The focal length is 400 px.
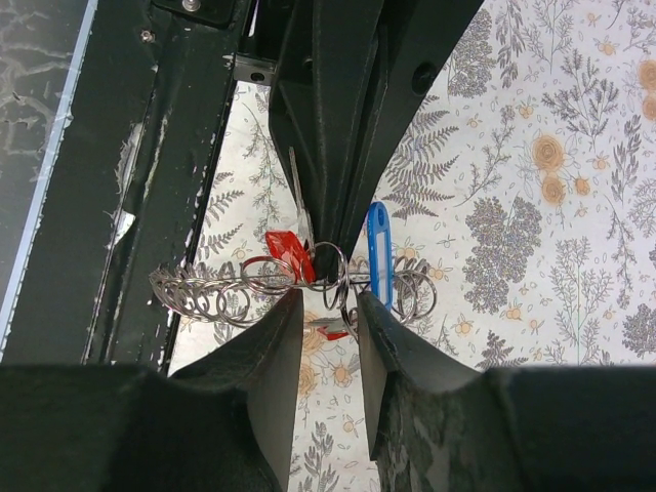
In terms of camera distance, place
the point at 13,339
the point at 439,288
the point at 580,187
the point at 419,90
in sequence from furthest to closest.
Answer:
the point at 580,187, the point at 439,288, the point at 13,339, the point at 419,90

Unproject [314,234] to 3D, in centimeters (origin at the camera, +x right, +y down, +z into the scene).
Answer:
(-0.7, -0.6, 15.3)

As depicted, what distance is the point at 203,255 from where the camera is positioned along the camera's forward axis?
0.355 metres

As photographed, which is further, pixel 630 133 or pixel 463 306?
pixel 630 133

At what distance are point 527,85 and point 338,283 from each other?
1.316 feet

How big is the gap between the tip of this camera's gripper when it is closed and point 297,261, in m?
0.019

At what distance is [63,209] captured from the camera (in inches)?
12.99

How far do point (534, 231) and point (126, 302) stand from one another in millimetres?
406

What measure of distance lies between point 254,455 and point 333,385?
0.321 meters

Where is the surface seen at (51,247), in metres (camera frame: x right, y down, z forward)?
(-0.230, -0.003, 0.326)

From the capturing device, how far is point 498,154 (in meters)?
0.424

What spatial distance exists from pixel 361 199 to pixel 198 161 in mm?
258

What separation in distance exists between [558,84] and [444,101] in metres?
0.145

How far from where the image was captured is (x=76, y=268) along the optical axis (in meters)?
0.329

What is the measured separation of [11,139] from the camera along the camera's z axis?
1.070 feet

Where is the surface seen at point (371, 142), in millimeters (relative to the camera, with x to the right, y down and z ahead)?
(14, -36, 136)

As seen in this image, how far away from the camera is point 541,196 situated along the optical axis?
1.417ft

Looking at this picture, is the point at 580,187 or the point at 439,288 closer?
the point at 439,288

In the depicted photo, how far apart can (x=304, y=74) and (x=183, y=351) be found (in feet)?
0.896

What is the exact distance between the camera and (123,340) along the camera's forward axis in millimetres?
335

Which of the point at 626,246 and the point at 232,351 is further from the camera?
the point at 626,246

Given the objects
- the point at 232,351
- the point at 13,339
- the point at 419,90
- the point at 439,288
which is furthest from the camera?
the point at 439,288

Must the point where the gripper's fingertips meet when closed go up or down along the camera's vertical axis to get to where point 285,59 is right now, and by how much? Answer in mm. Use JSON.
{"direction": "up", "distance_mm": 89}

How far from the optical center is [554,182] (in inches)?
17.19

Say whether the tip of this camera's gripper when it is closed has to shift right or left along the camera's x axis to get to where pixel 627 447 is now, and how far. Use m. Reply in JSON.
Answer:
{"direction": "right", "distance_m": 0.023}

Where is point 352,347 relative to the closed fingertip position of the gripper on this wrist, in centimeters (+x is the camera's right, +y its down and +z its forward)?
(2.0, 7.3, 22.8)

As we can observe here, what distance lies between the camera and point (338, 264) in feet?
0.509
